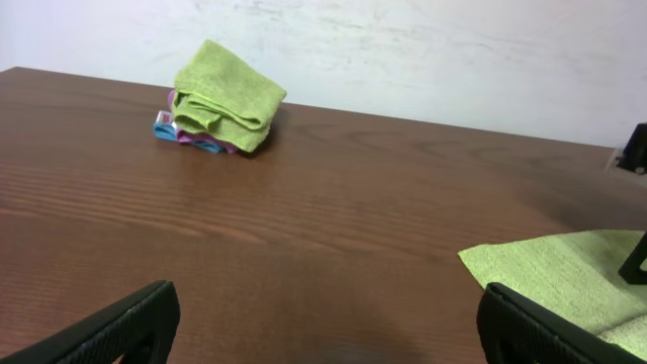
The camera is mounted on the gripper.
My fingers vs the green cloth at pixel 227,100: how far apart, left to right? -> Left by 121 mm
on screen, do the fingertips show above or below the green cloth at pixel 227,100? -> Below
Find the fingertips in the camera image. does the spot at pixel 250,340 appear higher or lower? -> Lower
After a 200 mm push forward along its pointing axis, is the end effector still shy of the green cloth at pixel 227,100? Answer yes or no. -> Yes
